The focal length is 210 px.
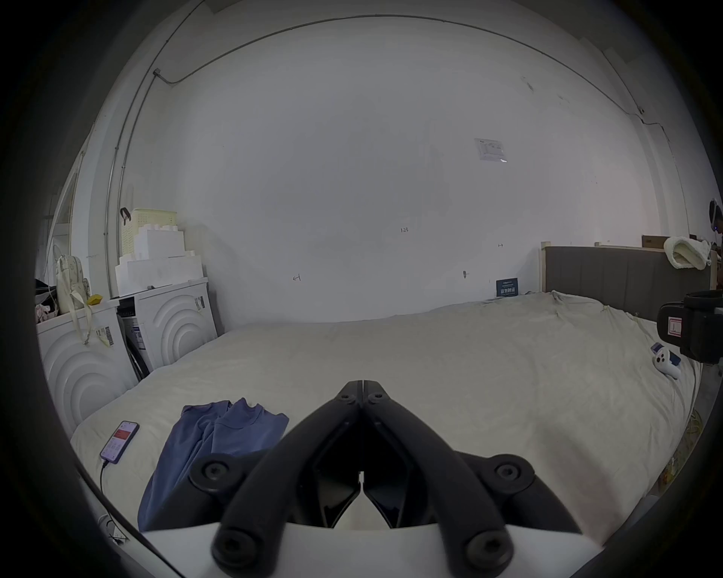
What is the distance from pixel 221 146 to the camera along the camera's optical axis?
1083mm

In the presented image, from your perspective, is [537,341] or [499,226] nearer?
[537,341]

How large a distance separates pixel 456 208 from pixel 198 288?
1.593 meters

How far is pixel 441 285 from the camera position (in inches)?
46.35

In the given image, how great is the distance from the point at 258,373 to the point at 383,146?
4.220 ft

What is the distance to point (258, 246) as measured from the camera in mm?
1189

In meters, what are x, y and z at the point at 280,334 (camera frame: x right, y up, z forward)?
(-0.405, -0.224, 0.996)

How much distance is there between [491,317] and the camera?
854mm

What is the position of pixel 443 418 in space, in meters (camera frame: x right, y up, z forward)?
(0.167, -0.264, 0.364)

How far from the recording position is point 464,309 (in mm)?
1026

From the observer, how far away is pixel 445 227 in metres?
1.126

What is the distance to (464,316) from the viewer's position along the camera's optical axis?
930 mm

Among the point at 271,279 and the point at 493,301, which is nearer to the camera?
the point at 493,301

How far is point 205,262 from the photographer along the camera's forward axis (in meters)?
1.219

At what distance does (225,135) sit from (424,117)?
138.4cm

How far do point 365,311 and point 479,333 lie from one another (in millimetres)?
651

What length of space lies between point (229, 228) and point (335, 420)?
146.3 cm

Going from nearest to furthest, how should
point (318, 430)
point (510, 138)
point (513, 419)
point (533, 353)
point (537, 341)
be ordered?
1. point (318, 430)
2. point (513, 419)
3. point (533, 353)
4. point (537, 341)
5. point (510, 138)

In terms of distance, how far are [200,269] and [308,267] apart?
745 millimetres

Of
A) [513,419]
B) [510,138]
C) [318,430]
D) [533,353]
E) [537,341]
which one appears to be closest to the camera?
[318,430]

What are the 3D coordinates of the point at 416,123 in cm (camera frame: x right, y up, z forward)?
(33.3, 101.8, 102.6)

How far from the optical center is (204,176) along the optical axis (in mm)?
1122
